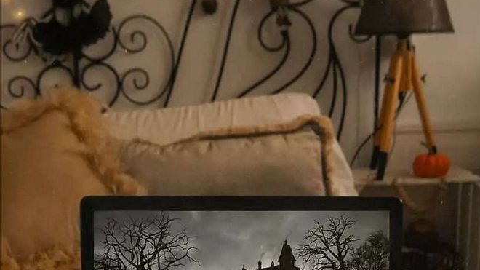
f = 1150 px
nearer item, the wooden tripod lamp stand vs the beige pillow at [237, 161]: the beige pillow
distance the white pillow at [220, 119] to the beige pillow at [237, 161]: 28 cm
range to the white pillow at [220, 119]: 211 cm
point [201, 226] range from camera: 133 cm
